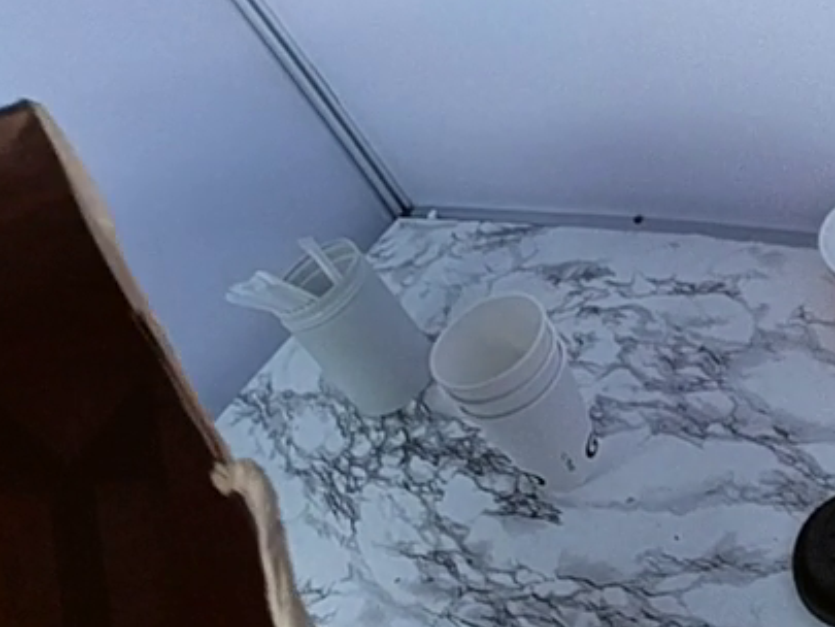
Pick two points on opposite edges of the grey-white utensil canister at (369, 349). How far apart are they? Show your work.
True size ≈ 18.4 cm
Endpoints: (300, 260), (409, 400)
Size in pixels = sqrt((409 - 300)^2 + (400 - 260)^2) = 177 px
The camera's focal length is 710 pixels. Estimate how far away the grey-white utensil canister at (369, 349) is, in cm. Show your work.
Distance = focal length * true size / size in pixels = 710 * 18.4 / 177 = 73.8 cm
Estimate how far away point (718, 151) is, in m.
0.578
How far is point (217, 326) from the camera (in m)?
0.977
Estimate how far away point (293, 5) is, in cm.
86.0
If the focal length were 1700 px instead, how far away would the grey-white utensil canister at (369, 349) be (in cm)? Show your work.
Distance = focal length * true size / size in pixels = 1700 * 18.4 / 177 = 176.7 cm
